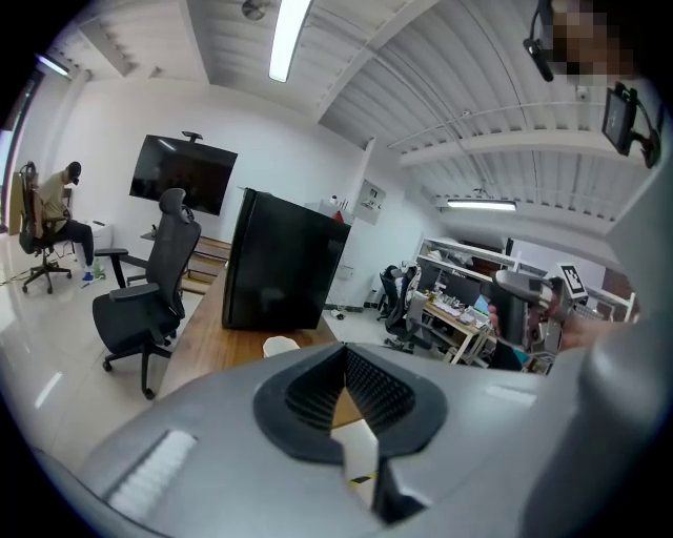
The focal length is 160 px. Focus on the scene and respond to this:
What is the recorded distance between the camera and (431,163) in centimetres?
215.1

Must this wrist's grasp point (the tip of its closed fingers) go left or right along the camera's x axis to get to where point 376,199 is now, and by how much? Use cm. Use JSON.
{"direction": "right", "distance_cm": 59.5}

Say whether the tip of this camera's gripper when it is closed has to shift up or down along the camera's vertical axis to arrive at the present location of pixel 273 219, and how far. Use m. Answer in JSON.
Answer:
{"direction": "up", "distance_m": 0.202}

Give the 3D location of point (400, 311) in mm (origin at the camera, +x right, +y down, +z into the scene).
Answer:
(668, 483, 1632)

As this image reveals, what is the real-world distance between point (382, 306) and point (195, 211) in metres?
3.52

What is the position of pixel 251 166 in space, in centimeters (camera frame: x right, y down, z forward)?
(-109.6, -127.6, 166.0)

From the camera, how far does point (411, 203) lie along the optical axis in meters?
2.92

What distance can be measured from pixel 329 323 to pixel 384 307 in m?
1.26

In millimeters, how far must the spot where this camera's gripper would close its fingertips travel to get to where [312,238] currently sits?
460

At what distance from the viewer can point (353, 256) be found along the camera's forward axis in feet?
8.08

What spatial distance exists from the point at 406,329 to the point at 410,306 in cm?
25.7

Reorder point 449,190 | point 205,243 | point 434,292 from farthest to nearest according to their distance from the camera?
point 449,190 > point 434,292 > point 205,243

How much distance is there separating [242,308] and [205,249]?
1864mm

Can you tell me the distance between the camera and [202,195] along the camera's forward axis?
1268 mm

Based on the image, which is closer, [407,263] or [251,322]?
[251,322]

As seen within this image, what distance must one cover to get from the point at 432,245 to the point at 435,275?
785 millimetres

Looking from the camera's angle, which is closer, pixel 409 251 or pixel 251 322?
pixel 251 322

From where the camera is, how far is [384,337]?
2232 millimetres

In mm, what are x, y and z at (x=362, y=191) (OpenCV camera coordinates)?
(349, -1123, 2210)

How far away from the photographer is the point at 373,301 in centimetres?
317.2

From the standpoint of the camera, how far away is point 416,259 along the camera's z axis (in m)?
3.39

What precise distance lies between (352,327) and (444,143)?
2941 mm

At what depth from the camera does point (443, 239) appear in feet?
10.86

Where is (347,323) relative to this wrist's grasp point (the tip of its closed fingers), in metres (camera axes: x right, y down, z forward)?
(0.127, 0.802, 2.234)

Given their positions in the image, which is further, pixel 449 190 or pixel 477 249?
pixel 449 190

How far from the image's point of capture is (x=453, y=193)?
276.4cm

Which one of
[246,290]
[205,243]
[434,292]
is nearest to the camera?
[246,290]
